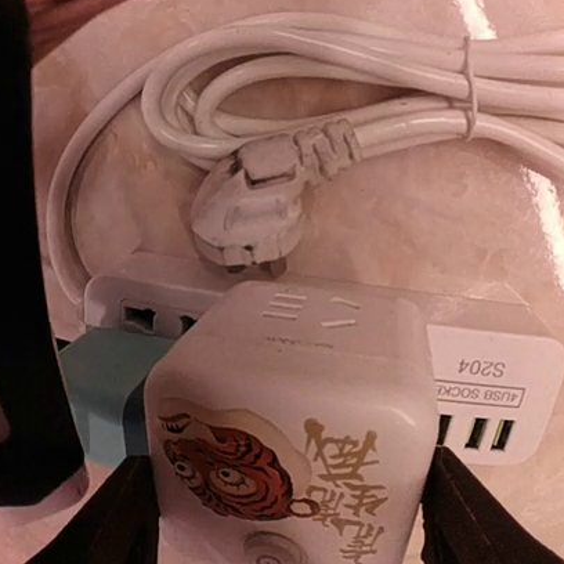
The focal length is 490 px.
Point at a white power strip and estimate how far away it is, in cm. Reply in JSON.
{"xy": [496, 364], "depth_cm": 13.3}
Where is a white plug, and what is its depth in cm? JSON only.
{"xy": [248, 219], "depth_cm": 13.5}
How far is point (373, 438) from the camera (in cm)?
7.7
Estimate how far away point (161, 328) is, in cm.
15.4
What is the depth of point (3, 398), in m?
0.058
